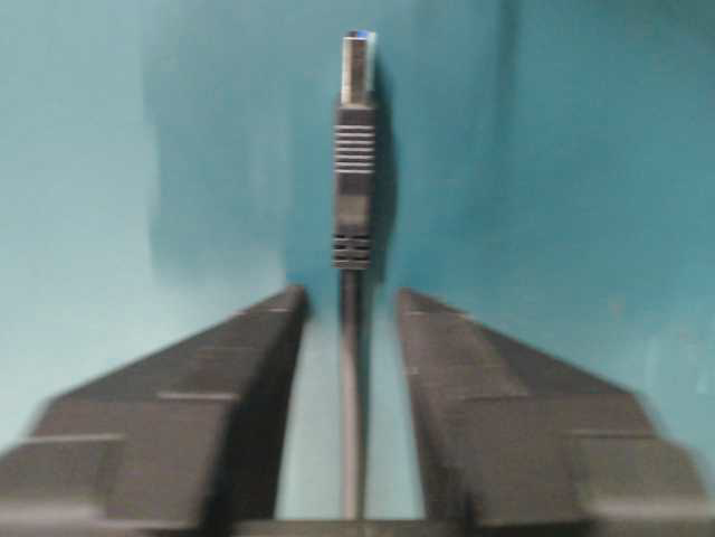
(1) In this image, which is closer: point <401, 437> or point <408, 26>? Reply in plain English.
Solution: Point <408, 26>, it seems.
(2) In this image, which is closer: point <509, 463> or point <692, 356>? Reply in plain English.
Solution: Point <509, 463>, it seems.
(3) In this image, which is closer: point <293, 229> or point <102, 463>? Reply in plain English.
Solution: Point <102, 463>, it seems.
